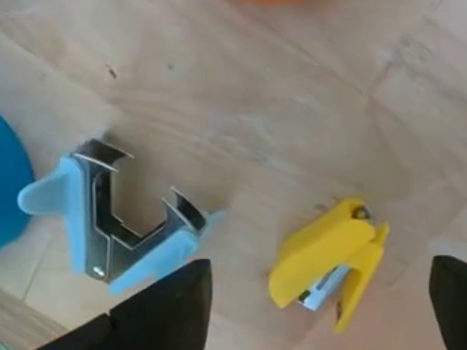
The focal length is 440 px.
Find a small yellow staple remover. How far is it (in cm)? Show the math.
Position in the image: (327, 263)
Edge pixels: (304, 307), (358, 199)
Size in the image = sqrt((358 - 304)**2 + (307 - 199)**2) = 121 px
Actual size ~ 4.0 cm
Depth = focal length * actual size / size in the image = 440 * 4.0 / 121 = 14.5 cm
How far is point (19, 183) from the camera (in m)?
0.145
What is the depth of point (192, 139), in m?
0.143
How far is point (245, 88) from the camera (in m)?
0.134
